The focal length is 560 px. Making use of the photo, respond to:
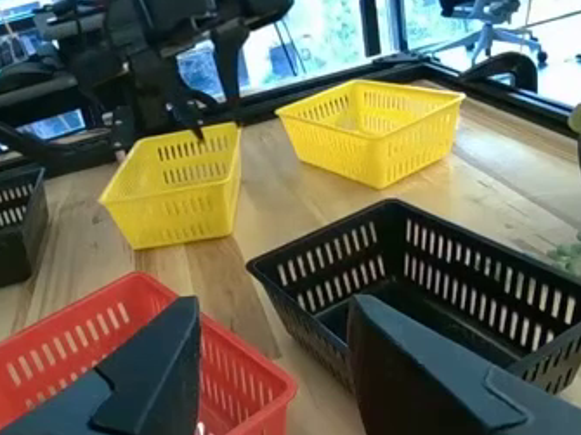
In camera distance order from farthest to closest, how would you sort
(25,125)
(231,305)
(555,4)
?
(555,4), (25,125), (231,305)

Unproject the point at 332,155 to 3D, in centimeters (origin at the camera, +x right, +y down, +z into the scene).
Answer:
(3.9, -6.1, 56.7)

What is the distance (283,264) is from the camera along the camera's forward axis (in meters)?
0.343

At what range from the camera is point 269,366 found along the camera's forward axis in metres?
0.253

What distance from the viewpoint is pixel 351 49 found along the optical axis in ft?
11.078

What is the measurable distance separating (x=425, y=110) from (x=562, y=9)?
10.931ft

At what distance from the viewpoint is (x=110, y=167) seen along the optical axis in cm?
72.4

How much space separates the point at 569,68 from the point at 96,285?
133.29 inches

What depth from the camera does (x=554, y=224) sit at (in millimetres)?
433

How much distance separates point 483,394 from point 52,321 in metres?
0.283

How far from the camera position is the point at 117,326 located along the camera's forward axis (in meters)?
0.327

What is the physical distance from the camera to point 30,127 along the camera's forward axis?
1020 mm

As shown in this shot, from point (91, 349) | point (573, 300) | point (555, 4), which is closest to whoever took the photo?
point (573, 300)

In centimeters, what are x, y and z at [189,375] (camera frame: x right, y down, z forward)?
(-1.5, 2.4, 8.4)

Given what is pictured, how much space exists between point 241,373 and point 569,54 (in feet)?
12.122

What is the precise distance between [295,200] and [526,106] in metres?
0.281

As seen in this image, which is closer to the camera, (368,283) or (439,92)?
(368,283)

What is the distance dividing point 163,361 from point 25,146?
745 millimetres

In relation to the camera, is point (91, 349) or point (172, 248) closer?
point (91, 349)

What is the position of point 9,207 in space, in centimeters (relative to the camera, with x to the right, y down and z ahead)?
(-31.1, -1.2, 59.2)

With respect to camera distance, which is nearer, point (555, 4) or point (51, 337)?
point (51, 337)

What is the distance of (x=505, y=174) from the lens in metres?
0.517

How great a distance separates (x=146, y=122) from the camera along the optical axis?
2.301ft
